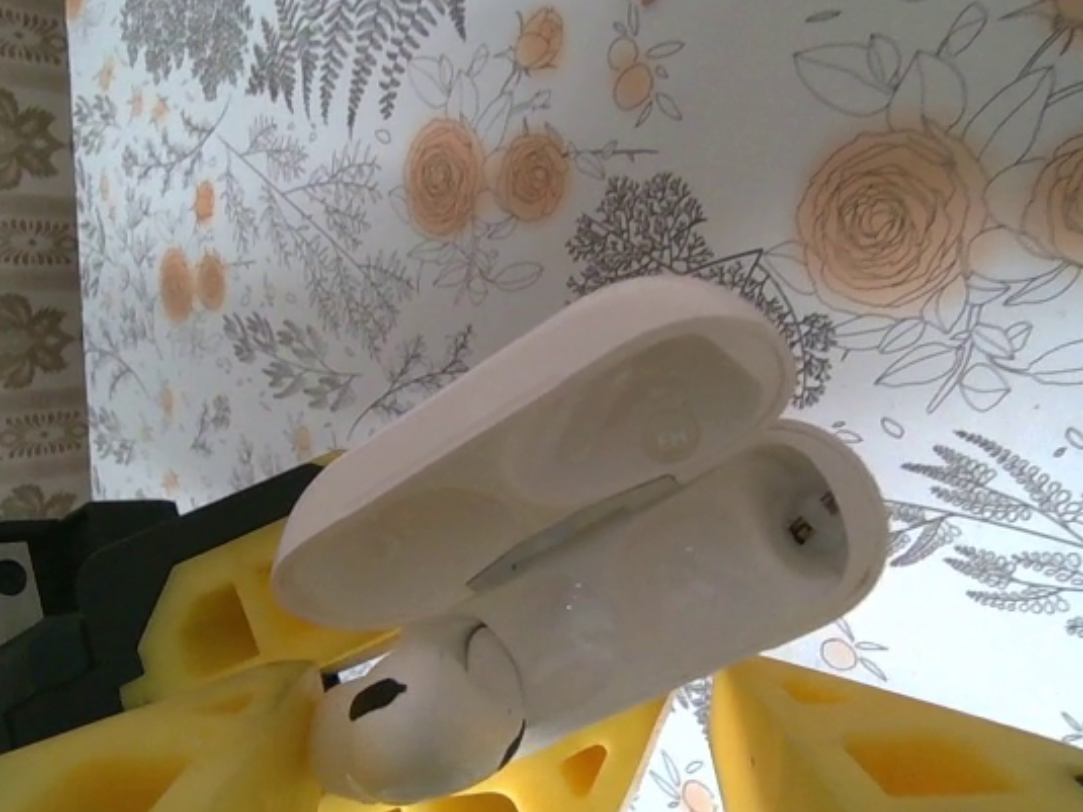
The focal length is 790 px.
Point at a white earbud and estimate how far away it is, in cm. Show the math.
Location: (430, 721)
Endpoints: (397, 646), (434, 797)
Size in pixels = sqrt((434 - 397)^2 + (797 - 646)^2) = 155 px
Physical size ≈ 1.6 cm
Distance from the camera = focal length * physical size / size in pixels = 790 * 1.6 / 155 = 8.2 cm
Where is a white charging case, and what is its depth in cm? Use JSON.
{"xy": [606, 499], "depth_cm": 8.3}
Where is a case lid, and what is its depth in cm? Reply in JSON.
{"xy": [654, 377], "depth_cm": 7.2}
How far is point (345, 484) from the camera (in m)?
0.082
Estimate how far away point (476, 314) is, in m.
0.267
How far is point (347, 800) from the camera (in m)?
0.095
